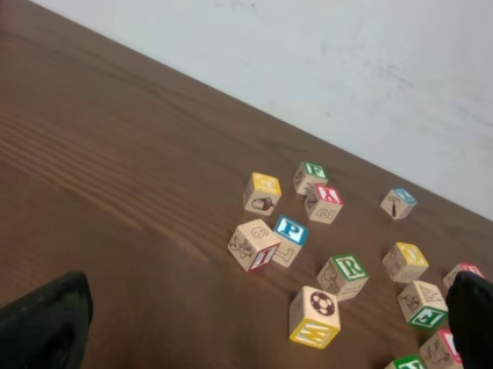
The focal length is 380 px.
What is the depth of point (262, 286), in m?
0.323
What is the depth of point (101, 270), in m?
0.274
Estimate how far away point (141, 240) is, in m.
0.312
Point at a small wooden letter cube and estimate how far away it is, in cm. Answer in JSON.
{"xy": [255, 241], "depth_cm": 32.0}
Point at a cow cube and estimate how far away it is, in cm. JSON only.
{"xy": [262, 193], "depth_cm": 38.9}
